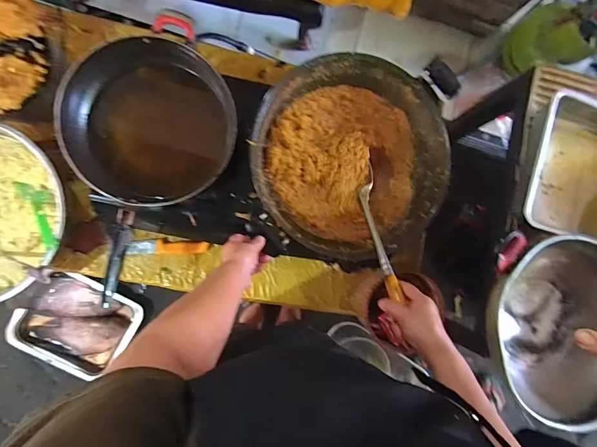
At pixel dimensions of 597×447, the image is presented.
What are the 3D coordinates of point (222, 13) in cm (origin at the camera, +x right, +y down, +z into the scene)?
(-24.8, -68.8, 117.8)

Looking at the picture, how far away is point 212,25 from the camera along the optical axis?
1203mm

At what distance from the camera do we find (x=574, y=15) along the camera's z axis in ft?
3.379

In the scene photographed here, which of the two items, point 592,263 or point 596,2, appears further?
point 596,2

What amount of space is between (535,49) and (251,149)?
98.9cm

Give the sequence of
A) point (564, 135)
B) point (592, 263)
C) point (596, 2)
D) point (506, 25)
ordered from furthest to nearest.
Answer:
point (506, 25) → point (596, 2) → point (564, 135) → point (592, 263)

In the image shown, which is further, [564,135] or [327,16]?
[327,16]

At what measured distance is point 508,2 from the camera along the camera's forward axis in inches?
42.90

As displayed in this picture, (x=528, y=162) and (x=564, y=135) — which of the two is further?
(x=564, y=135)

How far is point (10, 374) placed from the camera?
1.146 meters

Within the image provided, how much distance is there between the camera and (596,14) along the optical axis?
1.002 metres

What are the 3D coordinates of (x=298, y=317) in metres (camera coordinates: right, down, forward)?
(0.001, 0.308, 1.184)

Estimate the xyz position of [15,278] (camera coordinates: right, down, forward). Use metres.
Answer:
(-0.619, 0.121, 0.788)

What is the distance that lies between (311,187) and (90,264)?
0.568 m

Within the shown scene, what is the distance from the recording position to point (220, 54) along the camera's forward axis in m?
0.910

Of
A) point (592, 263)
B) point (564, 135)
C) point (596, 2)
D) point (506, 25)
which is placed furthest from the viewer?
point (506, 25)

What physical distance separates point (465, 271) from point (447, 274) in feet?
0.210

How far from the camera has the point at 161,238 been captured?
88.1 cm

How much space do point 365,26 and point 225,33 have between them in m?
0.464

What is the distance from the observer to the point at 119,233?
0.687m

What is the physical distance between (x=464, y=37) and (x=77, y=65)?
3.978 ft

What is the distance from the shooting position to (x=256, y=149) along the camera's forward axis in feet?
2.307

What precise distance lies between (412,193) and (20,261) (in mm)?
859
